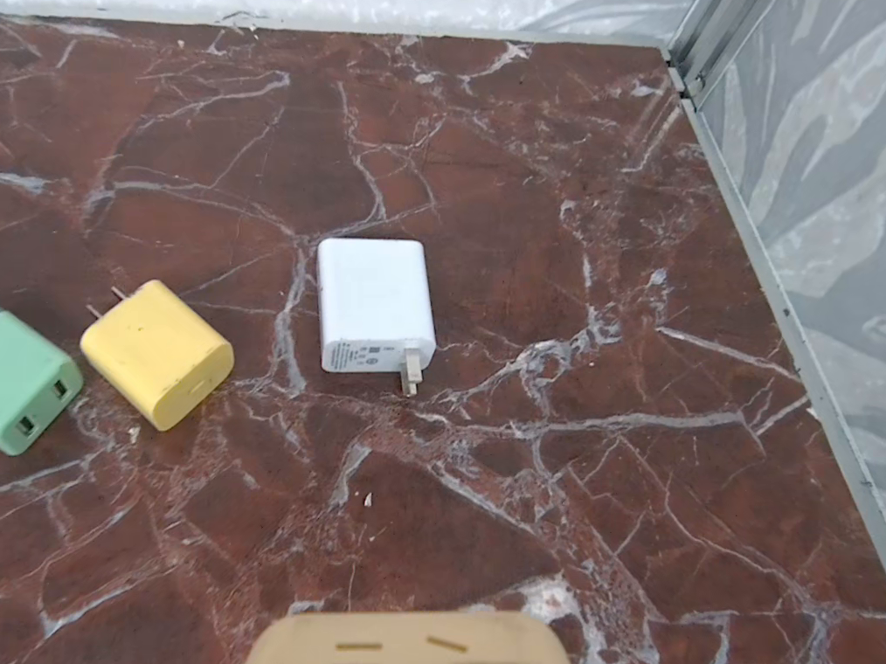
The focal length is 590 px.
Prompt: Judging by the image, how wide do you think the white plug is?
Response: around 4.9 centimetres

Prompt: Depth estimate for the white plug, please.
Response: around 26.5 centimetres

